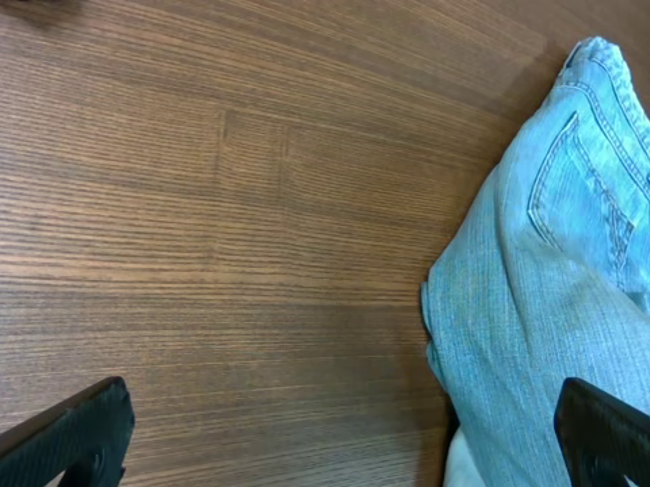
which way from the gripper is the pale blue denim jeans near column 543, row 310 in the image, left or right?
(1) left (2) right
2

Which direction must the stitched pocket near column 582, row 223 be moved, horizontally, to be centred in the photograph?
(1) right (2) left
2

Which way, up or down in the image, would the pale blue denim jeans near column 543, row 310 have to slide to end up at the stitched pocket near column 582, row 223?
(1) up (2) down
1

